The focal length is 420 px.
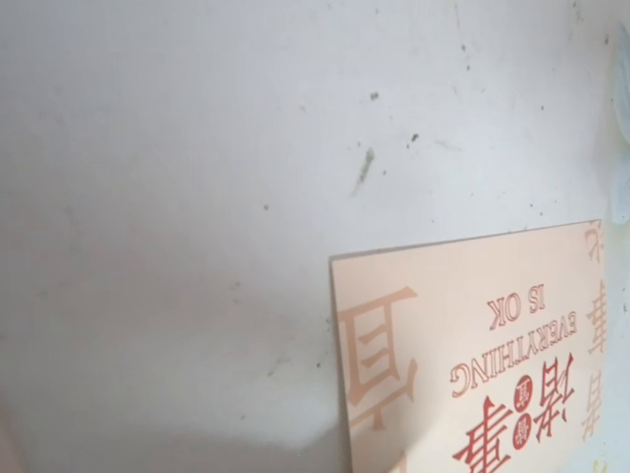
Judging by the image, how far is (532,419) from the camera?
0.137 meters

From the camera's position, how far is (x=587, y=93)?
154 mm

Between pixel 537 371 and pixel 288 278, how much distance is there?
10.7cm

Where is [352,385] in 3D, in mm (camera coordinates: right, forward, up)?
(9, 96, -33)

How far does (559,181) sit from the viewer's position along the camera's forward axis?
0.469 ft

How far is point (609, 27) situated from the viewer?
0.536ft

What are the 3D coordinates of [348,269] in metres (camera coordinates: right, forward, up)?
(0.008, 0.095, -0.007)

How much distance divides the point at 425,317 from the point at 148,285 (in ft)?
0.213

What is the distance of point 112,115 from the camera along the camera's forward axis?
0.073 meters

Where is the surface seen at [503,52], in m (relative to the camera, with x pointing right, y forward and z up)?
(0.058, 0.123, 0.053)

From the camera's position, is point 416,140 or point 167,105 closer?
point 167,105

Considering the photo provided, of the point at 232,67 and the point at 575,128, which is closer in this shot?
the point at 232,67

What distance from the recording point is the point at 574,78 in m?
0.148

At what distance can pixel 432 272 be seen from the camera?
0.357 ft

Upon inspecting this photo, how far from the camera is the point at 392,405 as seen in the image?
102 mm

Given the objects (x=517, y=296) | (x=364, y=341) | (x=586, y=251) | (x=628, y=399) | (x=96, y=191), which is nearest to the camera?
(x=96, y=191)

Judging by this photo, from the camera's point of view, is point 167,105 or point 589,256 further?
point 589,256

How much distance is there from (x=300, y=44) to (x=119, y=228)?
4.6 centimetres

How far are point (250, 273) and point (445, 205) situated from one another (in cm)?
5.6

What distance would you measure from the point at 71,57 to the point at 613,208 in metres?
0.197

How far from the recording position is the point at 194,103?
7.9 cm

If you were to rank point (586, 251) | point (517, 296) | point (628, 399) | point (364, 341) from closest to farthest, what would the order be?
1. point (364, 341)
2. point (517, 296)
3. point (586, 251)
4. point (628, 399)

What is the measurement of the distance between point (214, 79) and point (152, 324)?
40mm
